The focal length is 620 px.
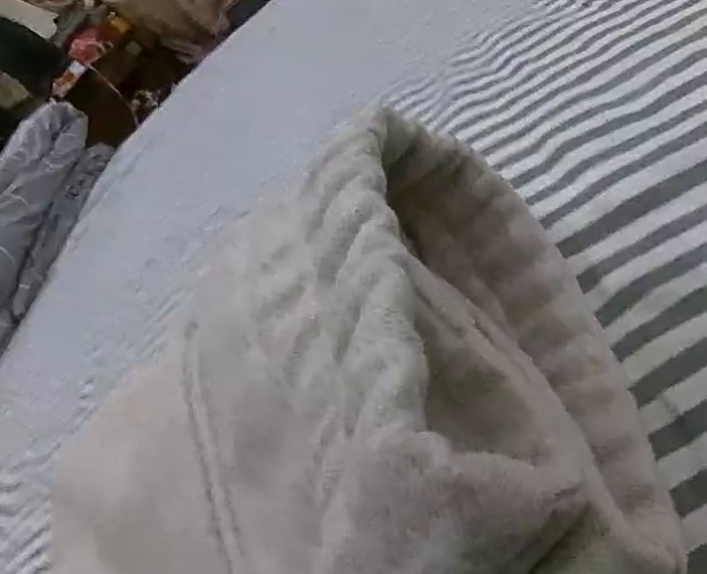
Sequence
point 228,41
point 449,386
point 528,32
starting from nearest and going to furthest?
1. point 449,386
2. point 528,32
3. point 228,41

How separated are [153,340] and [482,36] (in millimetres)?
316

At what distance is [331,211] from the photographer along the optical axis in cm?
14.4

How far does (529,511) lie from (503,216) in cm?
10.3

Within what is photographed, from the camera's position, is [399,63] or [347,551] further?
[399,63]

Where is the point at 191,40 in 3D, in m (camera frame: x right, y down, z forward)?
(-0.947, -1.441, 3.257)

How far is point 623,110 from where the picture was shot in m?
0.25

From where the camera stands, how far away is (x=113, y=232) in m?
0.84

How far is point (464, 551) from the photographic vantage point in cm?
8.1

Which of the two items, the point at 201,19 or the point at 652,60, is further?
the point at 201,19

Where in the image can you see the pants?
[445, 410]

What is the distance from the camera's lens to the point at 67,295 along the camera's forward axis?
0.83 meters

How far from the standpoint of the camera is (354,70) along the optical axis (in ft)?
1.71

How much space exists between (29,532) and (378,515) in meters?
0.47

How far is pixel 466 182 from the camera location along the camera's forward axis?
6.71 inches

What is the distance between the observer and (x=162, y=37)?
10.549 ft

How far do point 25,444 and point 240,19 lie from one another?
2981 millimetres

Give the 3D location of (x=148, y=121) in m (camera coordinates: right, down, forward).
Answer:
(-0.518, -0.437, 1.463)
